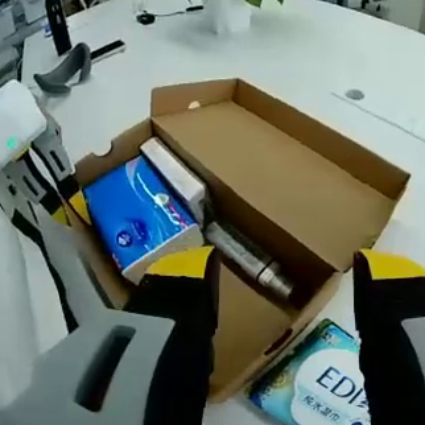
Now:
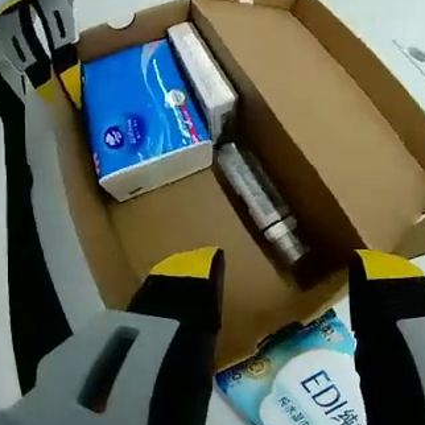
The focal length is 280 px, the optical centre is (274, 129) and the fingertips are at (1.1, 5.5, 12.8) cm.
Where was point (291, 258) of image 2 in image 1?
[284, 293]
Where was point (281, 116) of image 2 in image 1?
[240, 191]
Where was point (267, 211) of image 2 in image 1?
[254, 264]
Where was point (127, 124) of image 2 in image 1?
[131, 227]
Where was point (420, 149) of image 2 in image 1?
[367, 175]
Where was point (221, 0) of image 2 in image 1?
[174, 112]
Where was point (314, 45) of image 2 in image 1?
[258, 122]
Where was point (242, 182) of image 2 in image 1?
[229, 248]
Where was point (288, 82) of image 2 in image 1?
[239, 162]
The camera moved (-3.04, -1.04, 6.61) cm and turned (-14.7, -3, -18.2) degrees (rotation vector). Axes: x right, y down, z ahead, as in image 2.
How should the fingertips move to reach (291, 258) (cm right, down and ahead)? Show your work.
Match in image 1: (284, 293)
Lens distortion: too large to triangulate
Estimated depth ≈ 20.8 cm
Right of the camera ≈ 1.3 cm
Down from the camera ≈ 10.4 cm
From the fingertips = (right, down, depth) - fingertips = (1.3, 10.4, 20.8) - (1.1, 5.5, 12.8) = (0.2, 4.9, 8.0) cm
Between the fingers? no
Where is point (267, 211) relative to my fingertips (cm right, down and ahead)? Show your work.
Match in image 1: (254, 264)
Lens distortion: too large to triangulate
Estimated depth ≈ 21.6 cm
Right of the camera ≈ -0.6 cm
Down from the camera ≈ 6.6 cm
From the fingertips = (right, down, depth) - fingertips = (-0.6, 6.6, 21.6) - (1.1, 5.5, 12.8) = (-1.7, 1.1, 8.8) cm
Between the fingers? no
